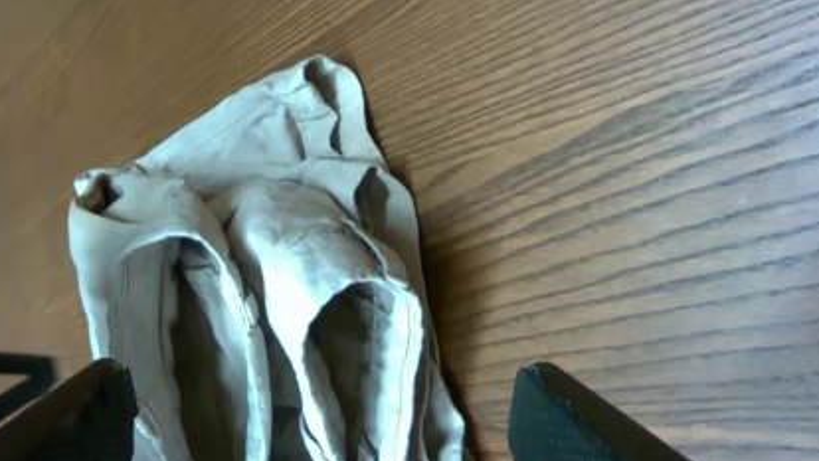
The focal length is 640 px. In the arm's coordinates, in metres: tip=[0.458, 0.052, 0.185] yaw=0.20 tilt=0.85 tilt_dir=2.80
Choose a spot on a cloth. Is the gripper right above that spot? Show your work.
Cloth: pixel (244, 234)
Where the gripper would land: (693, 247)
Error right in the image ≈ -0.165 m
Error up in the image ≈ -0.005 m (measured in the arm's xy plane; from this camera angle, the point appears above the landing spot)
Image right, in the arm's axes = (cos(yaw), sin(yaw)) = (cos(0.20), sin(0.20)) = (0.980, 0.199)
Image up, in the arm's axes = (-sin(yaw), cos(yaw)) = (-0.199, 0.980)
Move = error right * image right + error up * image up = -0.165 * (0.980, 0.199) + (-0.005) * (-0.199, 0.980) = (-0.161, -0.038) m
Goal = tip + move = (0.458, 0.052) + (-0.161, -0.038) = (0.297, 0.014) m
Distance to move = sqrt((-0.161)^2 + (-0.038)^2) = 0.165 m
Lined up (within 0.02 m)? 0.165 >= 0.02, so no
